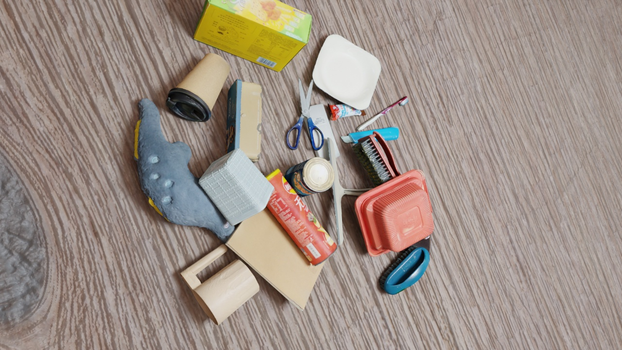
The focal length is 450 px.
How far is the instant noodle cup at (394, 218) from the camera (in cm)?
100.2
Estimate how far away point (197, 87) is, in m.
0.86
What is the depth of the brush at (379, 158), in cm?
103.9
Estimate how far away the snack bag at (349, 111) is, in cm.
108.2
